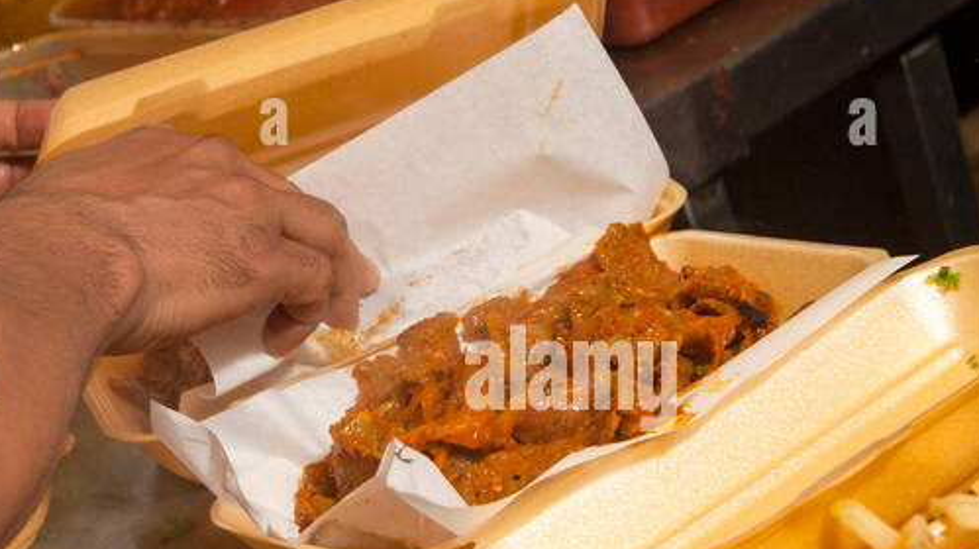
**Length of the cooked curry meat (longest side)?**
0.20 metres

